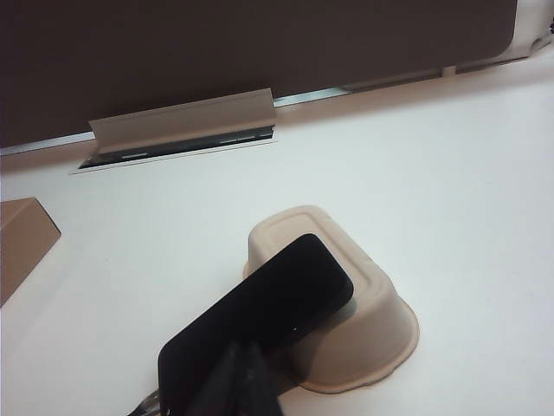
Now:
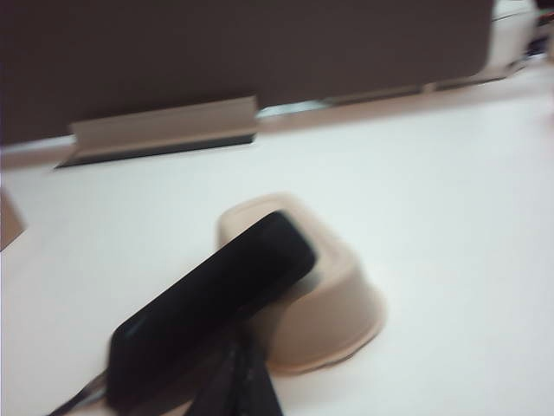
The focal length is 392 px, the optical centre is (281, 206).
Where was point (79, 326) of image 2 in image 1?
[124, 341]
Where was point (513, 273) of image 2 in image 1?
[543, 286]
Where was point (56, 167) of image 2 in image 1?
[79, 167]
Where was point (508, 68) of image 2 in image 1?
[532, 45]
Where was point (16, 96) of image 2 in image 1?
[32, 95]
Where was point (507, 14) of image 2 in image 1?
out of view
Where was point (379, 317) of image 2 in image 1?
[413, 335]
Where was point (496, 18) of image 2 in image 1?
out of view
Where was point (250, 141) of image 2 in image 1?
[269, 135]
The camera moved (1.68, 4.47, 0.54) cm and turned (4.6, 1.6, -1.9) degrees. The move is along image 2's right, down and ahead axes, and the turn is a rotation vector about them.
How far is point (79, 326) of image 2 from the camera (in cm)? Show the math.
Same point in image 1: (124, 341)
Lens distortion: small
Without the rotation = (124, 341) rotated by (-4.6, -1.6, 1.9) degrees = (101, 373)
Disparity in y = 373 - 326 = 47 px
Pixels from centre = 373 - 206 = 167 px
Depth = (focal length · move down - pixels from centre · move ahead) / disparity = (392 · 4.47 - 167 · 0.54) / 47 = (1752.24 - 90.18) / 47 = 1662.06 / 47 = 35.4 cm
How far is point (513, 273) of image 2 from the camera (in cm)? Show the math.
Same point in image 1: (543, 286)
Lens distortion: small
Without the rotation = (543, 286) rotated by (-4.6, -1.6, 1.9) degrees = (529, 326)
Disparity in y = 326 - 273 = 53 px
Pixels from centre = 326 - 206 = 120 px
Depth = (focal length · move down - pixels from centre · move ahead) / disparity = (392 · 4.47 - 120 · 0.54) / 53 = (1752.24 - 64.8) / 53 = 1687.44 / 53 = 31.8 cm
